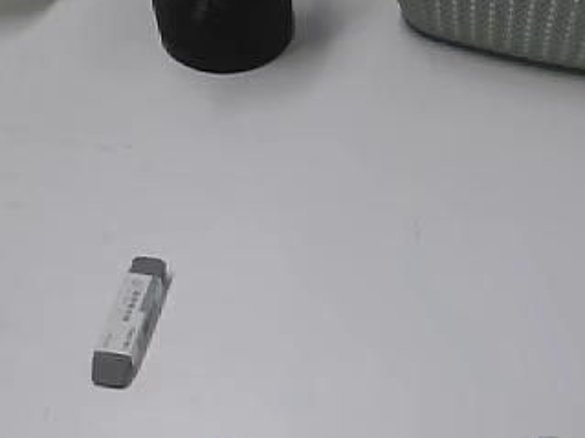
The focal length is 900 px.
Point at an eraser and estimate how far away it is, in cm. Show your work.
Location: (129, 327)
Edges: (106, 386), (155, 259)
Size in the image = √((155 - 106)² + (386 - 259)²) = 136 px
Real size ≈ 6.1 cm
Depth = focal length × real size / size in the image = 900 × 6.1 / 136 = 40.4 cm
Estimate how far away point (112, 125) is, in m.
0.46
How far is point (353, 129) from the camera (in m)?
0.47
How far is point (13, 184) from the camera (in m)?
0.44
